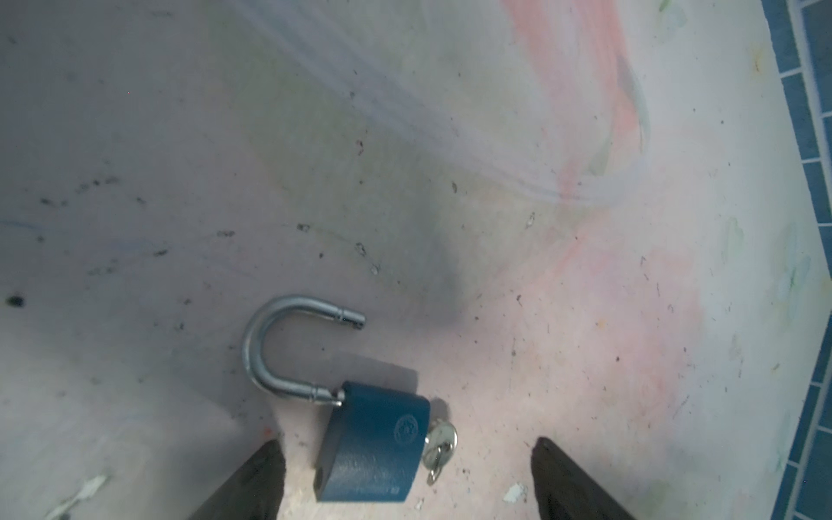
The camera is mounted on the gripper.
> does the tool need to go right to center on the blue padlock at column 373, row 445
no
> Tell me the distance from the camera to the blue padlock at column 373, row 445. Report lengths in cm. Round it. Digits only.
10
